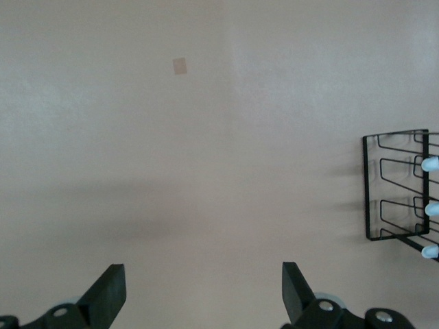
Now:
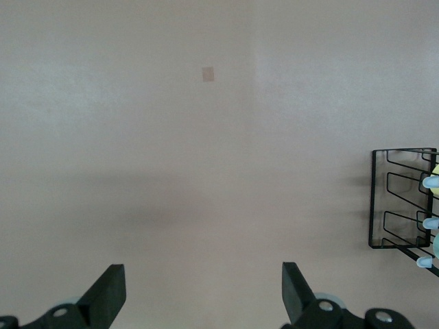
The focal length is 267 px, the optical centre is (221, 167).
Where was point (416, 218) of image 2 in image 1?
[413, 204]
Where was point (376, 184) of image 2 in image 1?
[370, 171]
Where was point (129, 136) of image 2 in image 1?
[97, 140]
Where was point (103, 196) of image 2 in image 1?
[73, 210]
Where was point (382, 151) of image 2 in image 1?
[373, 137]
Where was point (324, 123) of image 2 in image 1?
[309, 110]
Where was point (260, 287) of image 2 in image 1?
[256, 294]
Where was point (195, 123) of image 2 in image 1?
[170, 120]
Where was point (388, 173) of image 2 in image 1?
[381, 159]
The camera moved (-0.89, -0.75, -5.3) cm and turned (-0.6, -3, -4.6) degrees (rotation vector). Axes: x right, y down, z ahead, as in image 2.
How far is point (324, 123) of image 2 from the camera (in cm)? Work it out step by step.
Same point in image 1: (309, 110)
Lens distortion: small
With the camera's turn undone = (309, 110) rotated by (0.6, 3, 4.6) degrees = (330, 114)
Shift in y = 114 - 123 = -9 px, too small to triangulate
Depth ~ 57.3 cm
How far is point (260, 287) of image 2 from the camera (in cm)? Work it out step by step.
Same point in image 1: (256, 294)
Lens distortion: small
With the camera's turn undone = (256, 294) rotated by (0.6, 3, 4.6) degrees = (260, 294)
Shift in y = 294 - 287 = 7 px, too small to triangulate
Depth ~ 63.3 cm
